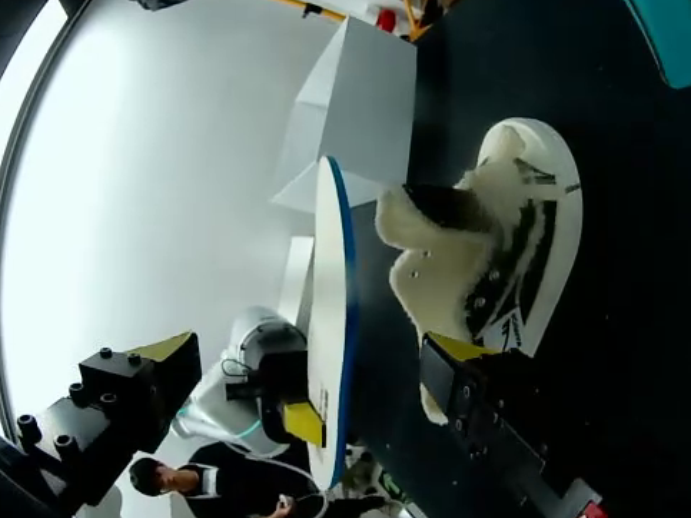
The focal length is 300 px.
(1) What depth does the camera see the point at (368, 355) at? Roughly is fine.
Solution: It's about 44 centimetres away.
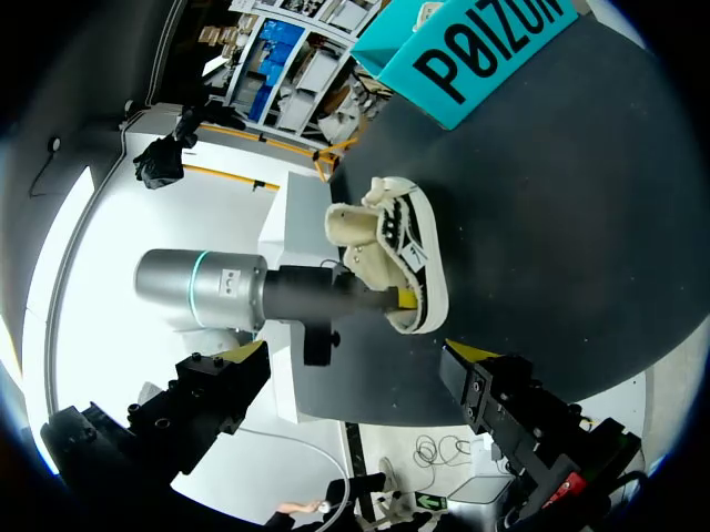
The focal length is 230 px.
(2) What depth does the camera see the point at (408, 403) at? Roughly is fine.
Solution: It's about 31 centimetres away.
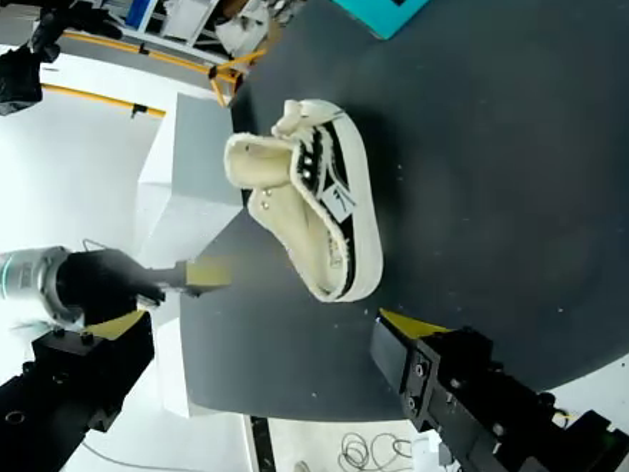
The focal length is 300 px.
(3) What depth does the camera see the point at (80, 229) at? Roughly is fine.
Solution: It's about 131 centimetres away.
